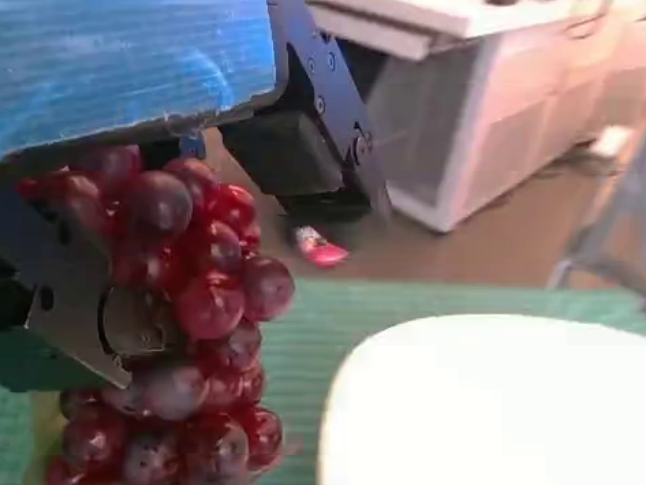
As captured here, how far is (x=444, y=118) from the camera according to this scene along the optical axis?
1861 mm

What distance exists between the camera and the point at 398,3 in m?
1.527

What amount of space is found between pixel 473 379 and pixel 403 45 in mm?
1415

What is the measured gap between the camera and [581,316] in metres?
0.417

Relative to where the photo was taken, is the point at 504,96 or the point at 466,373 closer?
the point at 466,373

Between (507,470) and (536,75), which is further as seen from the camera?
(536,75)

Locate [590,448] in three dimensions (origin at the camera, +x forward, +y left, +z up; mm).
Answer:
(308, -145, -112)

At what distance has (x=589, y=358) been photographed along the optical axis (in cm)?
31.7

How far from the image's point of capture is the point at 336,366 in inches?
13.60

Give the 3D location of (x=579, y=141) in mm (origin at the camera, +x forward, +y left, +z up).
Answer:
(3004, -1396, 555)

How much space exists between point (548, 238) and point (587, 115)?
3.448ft

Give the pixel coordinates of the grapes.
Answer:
(176, 391)

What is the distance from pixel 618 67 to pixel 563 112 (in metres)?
0.637

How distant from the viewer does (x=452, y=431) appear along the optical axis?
11.87 inches

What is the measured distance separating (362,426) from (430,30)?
149.5 centimetres

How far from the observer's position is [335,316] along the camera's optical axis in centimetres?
38.4

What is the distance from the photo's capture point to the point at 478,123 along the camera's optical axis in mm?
1829

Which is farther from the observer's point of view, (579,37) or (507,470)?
(579,37)
